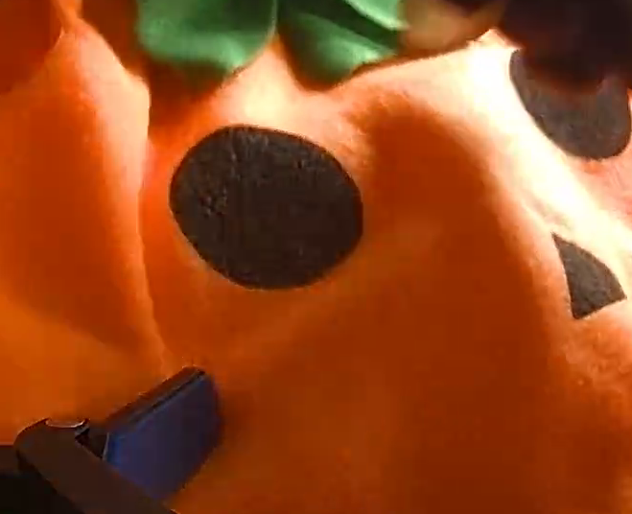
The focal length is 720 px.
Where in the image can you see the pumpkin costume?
(406, 341)

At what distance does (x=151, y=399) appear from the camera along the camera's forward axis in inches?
4.85

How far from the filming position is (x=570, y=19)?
0.178 m

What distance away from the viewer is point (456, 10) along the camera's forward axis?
193 mm

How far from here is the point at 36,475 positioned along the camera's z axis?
0.088 meters

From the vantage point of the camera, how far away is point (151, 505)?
82 mm
